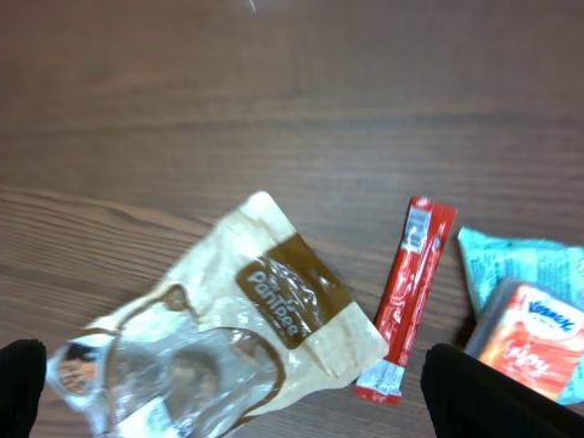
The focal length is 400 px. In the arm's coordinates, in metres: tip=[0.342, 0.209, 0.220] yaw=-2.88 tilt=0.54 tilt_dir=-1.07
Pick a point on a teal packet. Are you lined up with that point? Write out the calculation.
Teal packet: at (549, 263)
Spot straight below the gripper: (275, 291)
Error right in the picture: about 0.181 m
Error up in the picture: about 0.022 m
Picture right, in the arm's axes = (cos(yaw), sin(yaw)) = (cos(-2.88), sin(-2.88)) = (-0.966, -0.259)
Picture up, in the arm's axes = (-sin(yaw), cos(yaw)) = (0.259, -0.966)
Move = error right * picture right + error up * picture up = 0.181 * (-0.966, -0.259) + 0.022 * (0.259, -0.966) = (-0.169, -0.068) m
Goal = tip + move = (0.342, 0.209) + (-0.169, -0.068) = (0.173, 0.141) m
Length of the move = sqrt((-0.169)^2 + (-0.068)^2) = 0.182 m
Lined up (within 0.02 m)? 0.182 >= 0.02, so no
